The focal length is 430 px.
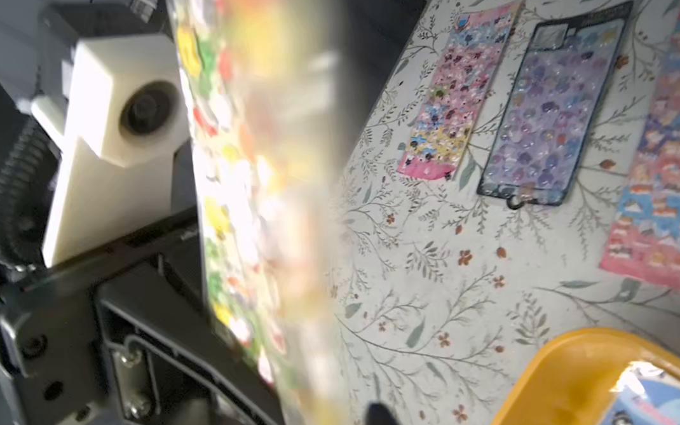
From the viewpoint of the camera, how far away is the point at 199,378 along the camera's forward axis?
5.05 inches

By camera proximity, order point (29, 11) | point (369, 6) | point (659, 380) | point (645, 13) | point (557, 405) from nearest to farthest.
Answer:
point (659, 380)
point (557, 405)
point (645, 13)
point (29, 11)
point (369, 6)

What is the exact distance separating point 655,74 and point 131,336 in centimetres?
42.9

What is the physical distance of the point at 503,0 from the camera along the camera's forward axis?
1.777 feet

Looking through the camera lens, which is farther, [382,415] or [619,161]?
[619,161]

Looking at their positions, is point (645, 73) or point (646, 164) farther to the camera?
point (645, 73)

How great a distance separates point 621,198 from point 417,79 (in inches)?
12.90

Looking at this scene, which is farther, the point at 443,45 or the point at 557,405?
the point at 443,45

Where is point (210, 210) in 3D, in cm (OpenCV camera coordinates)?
(-3.7, -0.1, 11.4)

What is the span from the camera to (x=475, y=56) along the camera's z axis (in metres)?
0.55

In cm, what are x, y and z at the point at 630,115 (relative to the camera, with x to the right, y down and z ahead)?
(23.6, -7.7, 38.3)

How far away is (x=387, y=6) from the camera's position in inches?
28.40

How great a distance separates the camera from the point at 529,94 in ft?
1.52

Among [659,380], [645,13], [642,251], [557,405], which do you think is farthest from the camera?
[645,13]

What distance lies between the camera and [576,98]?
42.2 centimetres

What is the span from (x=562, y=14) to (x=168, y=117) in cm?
47.5

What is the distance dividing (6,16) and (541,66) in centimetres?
64.0

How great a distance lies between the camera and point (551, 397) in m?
0.31

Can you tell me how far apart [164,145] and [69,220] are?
39 millimetres

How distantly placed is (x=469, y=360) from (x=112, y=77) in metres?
0.39

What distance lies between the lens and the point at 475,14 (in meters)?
0.57

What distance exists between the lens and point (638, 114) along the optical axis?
1.243 feet

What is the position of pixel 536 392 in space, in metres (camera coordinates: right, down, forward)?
(0.126, 0.109, 0.309)
